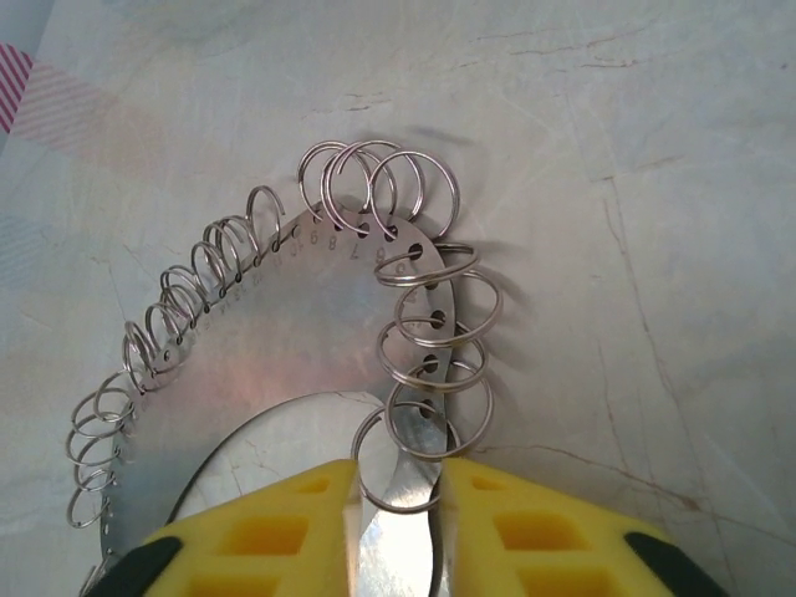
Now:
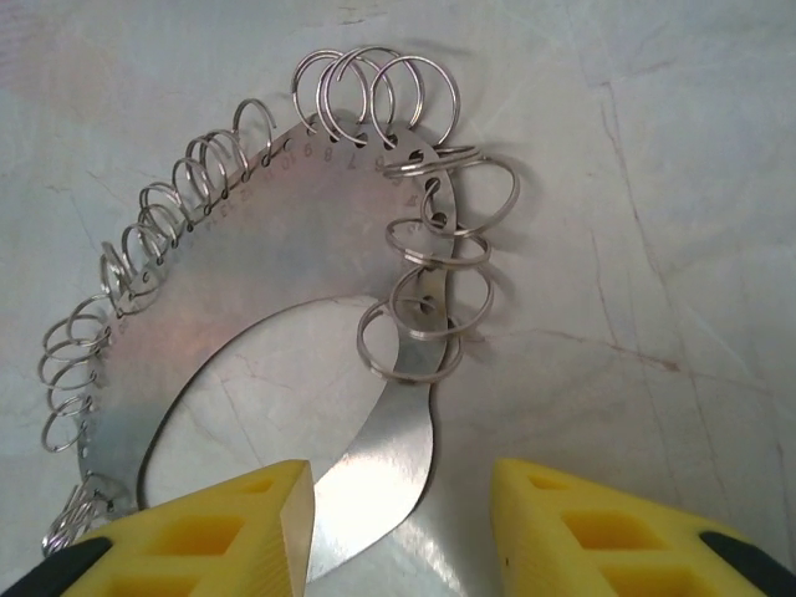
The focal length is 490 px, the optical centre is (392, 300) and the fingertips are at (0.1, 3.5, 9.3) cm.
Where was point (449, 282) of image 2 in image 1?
[449, 383]
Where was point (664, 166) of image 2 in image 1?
[675, 271]
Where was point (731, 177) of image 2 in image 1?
[750, 288]
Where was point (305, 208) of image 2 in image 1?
[310, 296]
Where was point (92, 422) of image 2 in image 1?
[114, 498]
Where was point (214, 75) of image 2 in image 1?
[234, 157]
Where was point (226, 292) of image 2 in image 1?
[237, 377]
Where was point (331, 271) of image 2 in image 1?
[334, 364]
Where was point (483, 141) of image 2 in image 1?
[483, 235]
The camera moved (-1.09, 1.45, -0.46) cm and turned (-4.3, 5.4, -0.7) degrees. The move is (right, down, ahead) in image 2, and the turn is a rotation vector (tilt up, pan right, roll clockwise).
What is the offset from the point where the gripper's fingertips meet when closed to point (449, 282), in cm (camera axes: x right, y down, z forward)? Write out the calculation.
Same point in image 1: (449, 383)
Lens distortion: small
Corrected for the turn = (449, 383) rotated by (4.3, -5.4, 0.7) degrees = (401, 346)
Disparity in y = 346 - 282 = 64 px
Pixels from centre = 346 - 300 = 46 px
Depth = (focal length * move down - pixels from centre * move ahead) / disparity = (490 * 1.45 - 46 * (-0.46)) / 64 = (710.5 - (-21.16)) / 64 = 731.66 / 64 = 11.4 cm
Right of the camera = (x - centre x) * depth / focal length = (449 - 392) * 11.4 / 490 = 1.3 cm
Down from the camera = (y - centre y) * depth / focal length = (282 - 300) * 11.4 / 490 = -0.4 cm
Offset = (right, down, depth) - fingertips = (1.3, -0.4, 11.4) - (0.1, 3.5, 9.3) = (1.2, -3.9, 2.1) cm
Would closing now pinch that exact spot? no
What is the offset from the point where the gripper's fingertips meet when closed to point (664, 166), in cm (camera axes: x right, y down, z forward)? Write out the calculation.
Same point in image 1: (675, 271)
Lens distortion: small
Corrected for the turn = (675, 271) rotated by (4.3, -5.4, 0.7) degrees = (619, 239)
Disparity in y = 239 - 166 = 73 px
Pixels from centre = 239 - 300 = -61 px
Depth = (focal length * move down - pixels from centre * move ahead) / disparity = (490 * 1.45 - (-61) * (-0.46)) / 73 = (710.5 - 28.06) / 73 = 682.44 / 73 = 9.3 cm
Right of the camera = (x - centre x) * depth / focal length = (664 - 392) * 9.3 / 490 = 5.2 cm
Down from the camera = (y - centre y) * depth / focal length = (166 - 300) * 9.3 / 490 = -2.5 cm
Offset = (right, down, depth) - fingertips = (5.2, -2.5, 9.3) - (0.1, 3.5, 9.3) = (5.1, -6.0, 0.0) cm
Would closing now pinch that exact spot? no
